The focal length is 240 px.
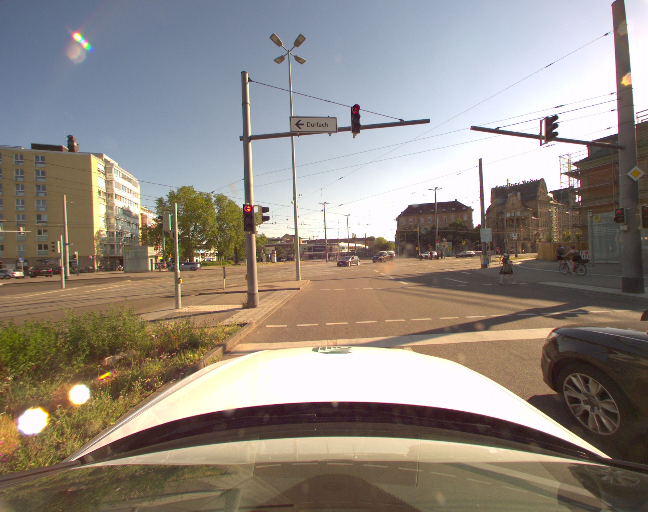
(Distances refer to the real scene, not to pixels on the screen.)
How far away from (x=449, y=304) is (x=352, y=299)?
3104mm

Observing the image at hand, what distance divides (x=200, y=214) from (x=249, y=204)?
55.3 metres

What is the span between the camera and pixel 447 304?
7.51m

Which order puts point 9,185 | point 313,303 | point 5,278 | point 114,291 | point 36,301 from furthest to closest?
point 9,185, point 5,278, point 114,291, point 36,301, point 313,303

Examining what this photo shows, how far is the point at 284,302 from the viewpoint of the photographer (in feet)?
27.3

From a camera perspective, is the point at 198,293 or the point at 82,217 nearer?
the point at 198,293

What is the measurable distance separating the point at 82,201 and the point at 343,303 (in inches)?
2457

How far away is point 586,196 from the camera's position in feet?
89.1

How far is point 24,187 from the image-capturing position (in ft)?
144

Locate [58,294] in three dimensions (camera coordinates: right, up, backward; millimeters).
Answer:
(-15009, -2190, -13466)

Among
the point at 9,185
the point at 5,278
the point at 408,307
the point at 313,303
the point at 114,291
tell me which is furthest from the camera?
the point at 9,185

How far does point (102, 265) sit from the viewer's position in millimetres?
49791

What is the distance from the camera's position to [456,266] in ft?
88.3

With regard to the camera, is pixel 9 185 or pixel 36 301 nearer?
pixel 36 301

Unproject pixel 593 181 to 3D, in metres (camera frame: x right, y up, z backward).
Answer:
(29.16, 7.93, -26.68)

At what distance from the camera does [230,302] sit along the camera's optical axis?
8677 millimetres

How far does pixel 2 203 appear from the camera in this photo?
1789 inches

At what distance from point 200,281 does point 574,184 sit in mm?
39891

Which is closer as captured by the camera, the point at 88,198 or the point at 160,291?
the point at 160,291

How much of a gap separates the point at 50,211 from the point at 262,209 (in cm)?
6260

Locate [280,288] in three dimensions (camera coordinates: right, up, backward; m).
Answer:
(-2.28, -1.58, -11.43)

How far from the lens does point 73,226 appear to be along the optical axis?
46.1 metres

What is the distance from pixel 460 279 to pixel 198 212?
58.6 m
